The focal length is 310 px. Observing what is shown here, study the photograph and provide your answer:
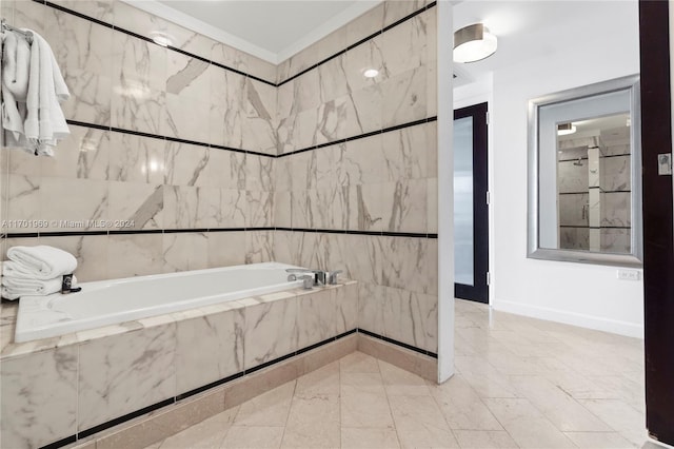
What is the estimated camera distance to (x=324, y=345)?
6.54ft

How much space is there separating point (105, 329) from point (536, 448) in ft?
5.92

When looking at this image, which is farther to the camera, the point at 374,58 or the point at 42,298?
the point at 374,58

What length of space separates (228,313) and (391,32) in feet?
6.66

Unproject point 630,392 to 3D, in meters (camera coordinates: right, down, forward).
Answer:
(1.58, 0.91, 1.66)

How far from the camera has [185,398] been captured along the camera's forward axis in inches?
54.4

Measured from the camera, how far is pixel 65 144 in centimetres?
190

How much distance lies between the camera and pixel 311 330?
1907 millimetres

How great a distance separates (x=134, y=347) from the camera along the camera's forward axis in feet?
4.09

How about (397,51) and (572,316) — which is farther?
(572,316)

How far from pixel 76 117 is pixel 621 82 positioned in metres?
4.04

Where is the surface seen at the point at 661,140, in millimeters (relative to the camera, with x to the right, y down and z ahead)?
(1385, -357, 1313)

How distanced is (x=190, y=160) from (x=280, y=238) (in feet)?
3.35

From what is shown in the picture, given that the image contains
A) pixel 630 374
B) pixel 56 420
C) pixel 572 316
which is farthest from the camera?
pixel 572 316

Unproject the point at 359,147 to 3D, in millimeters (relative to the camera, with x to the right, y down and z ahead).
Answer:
(166, -566, 2252)

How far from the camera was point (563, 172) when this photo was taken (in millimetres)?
2852

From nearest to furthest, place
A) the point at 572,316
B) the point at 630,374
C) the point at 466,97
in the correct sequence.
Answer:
1. the point at 630,374
2. the point at 572,316
3. the point at 466,97

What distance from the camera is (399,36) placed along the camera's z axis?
2.02 meters

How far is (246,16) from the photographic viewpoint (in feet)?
7.90

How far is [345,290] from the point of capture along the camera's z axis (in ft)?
7.08

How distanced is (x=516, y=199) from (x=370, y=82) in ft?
6.56

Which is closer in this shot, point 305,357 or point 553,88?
point 305,357

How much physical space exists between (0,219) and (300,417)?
194 cm
